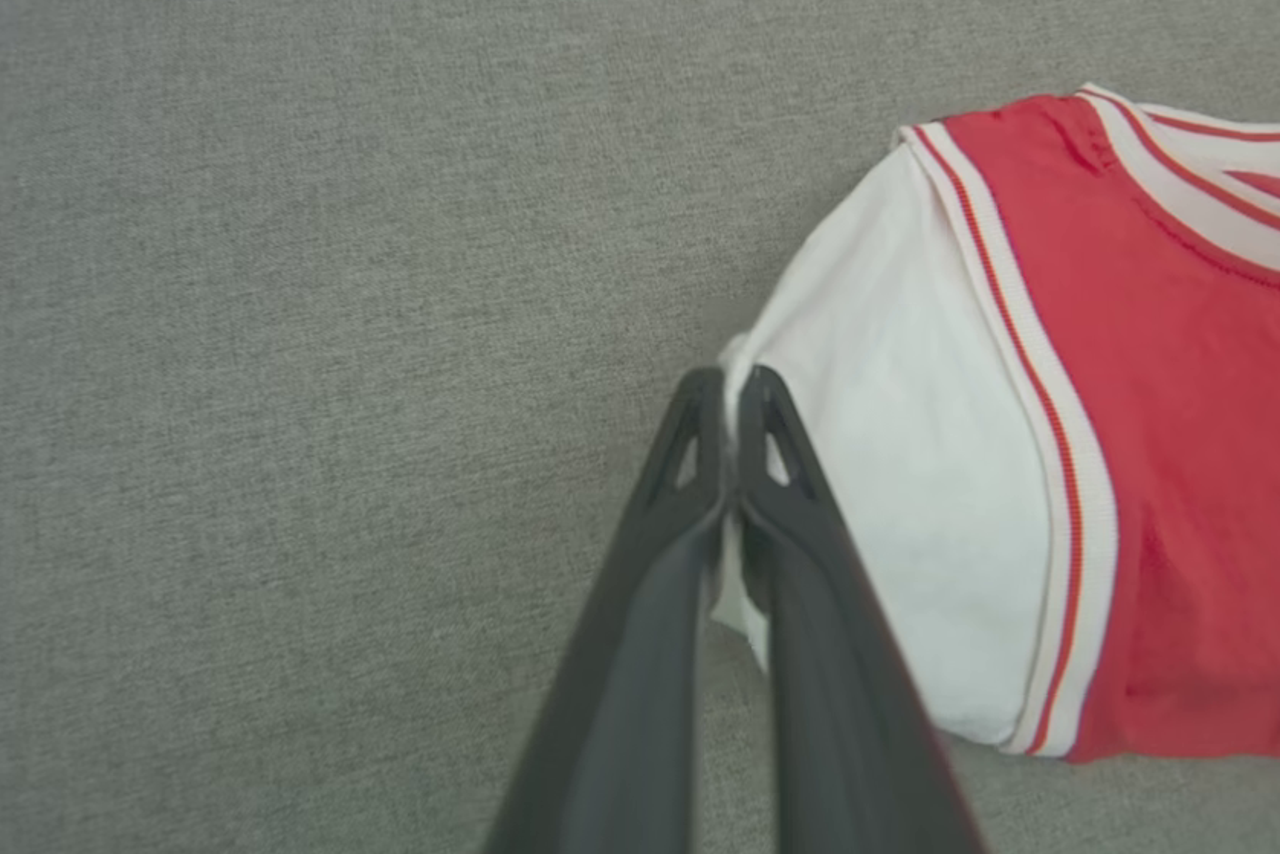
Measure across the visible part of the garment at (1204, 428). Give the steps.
Physical size ≈ 18.7 cm
Endpoints: (1194, 116), (1216, 752)
Apparent size = sqrt((1216 - 1194)^2 + (752 - 116)^2) = 636 px
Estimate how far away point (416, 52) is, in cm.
21.1
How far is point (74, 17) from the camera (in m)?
0.203
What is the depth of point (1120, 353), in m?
0.192
